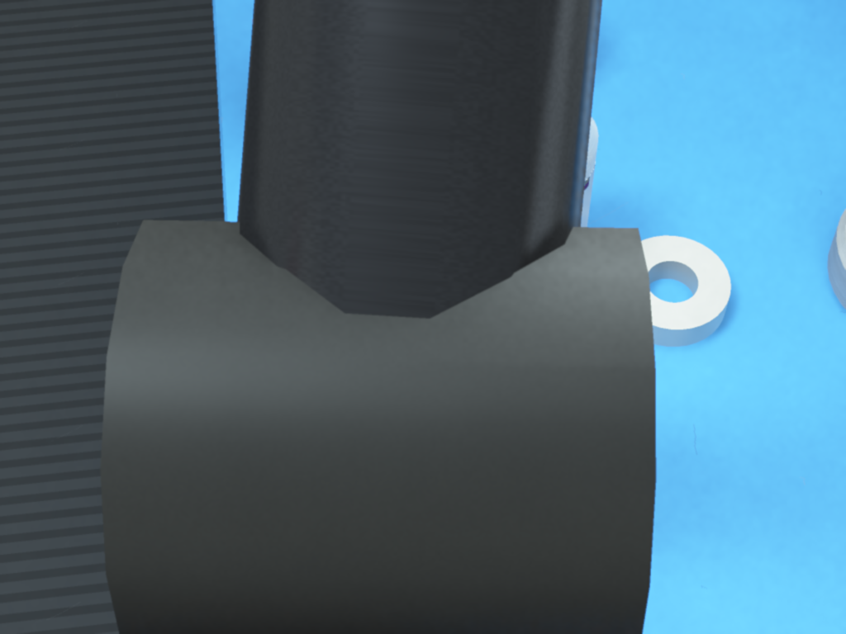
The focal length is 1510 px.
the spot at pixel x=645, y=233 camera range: 38.3 inches
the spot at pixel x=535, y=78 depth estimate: 9.3 inches
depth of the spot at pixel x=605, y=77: 41.4 inches
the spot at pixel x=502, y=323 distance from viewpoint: 9.2 inches
